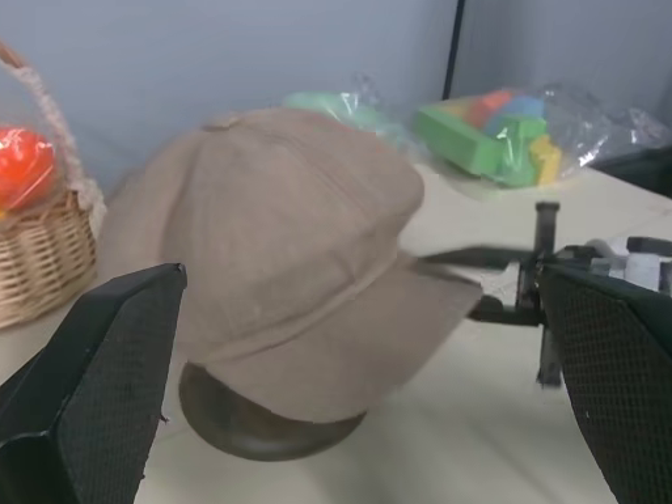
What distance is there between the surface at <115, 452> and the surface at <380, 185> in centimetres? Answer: ~25 centimeters.
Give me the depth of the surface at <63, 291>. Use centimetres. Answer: ~48 centimeters.
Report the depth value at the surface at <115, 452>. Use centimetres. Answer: ~7 centimeters.
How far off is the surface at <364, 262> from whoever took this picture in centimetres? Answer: ~29 centimeters.
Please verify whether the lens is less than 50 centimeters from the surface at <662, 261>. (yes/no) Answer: Yes.
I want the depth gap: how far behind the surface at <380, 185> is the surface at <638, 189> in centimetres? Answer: ~48 centimeters.
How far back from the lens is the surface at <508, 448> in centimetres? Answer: ~38 centimeters.
